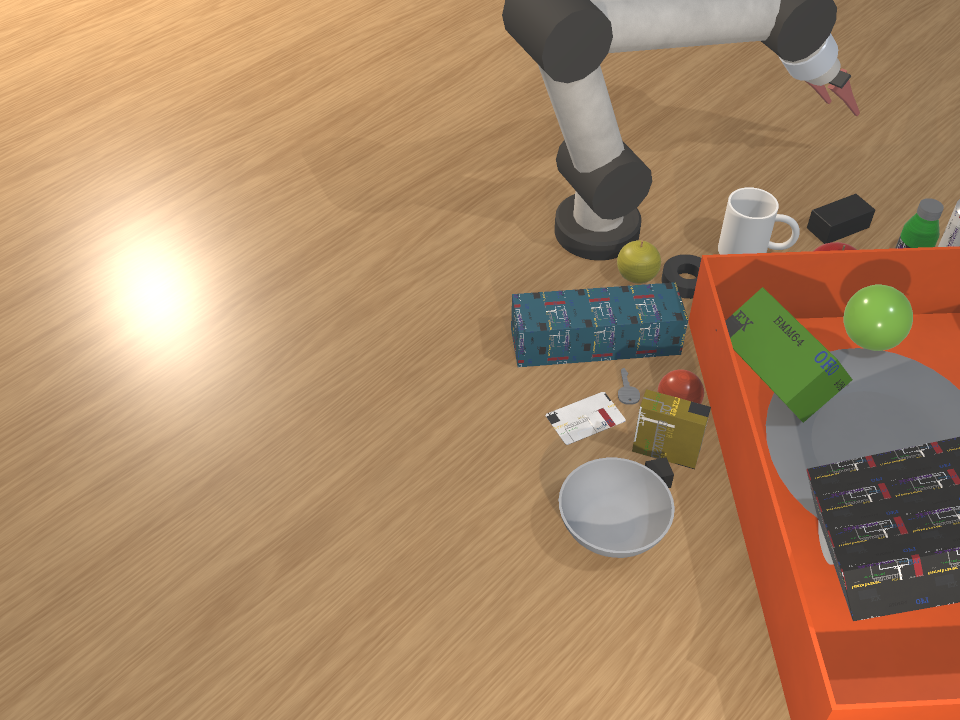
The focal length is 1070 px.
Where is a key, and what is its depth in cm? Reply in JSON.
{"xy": [628, 391], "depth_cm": 134.7}
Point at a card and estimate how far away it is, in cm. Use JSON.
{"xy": [585, 418], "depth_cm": 132.1}
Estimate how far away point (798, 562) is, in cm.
118.0
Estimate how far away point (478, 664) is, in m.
1.101
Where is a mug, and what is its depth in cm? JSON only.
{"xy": [751, 229], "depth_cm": 145.9}
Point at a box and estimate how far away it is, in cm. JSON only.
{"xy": [598, 324], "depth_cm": 133.8}
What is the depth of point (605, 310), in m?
1.355
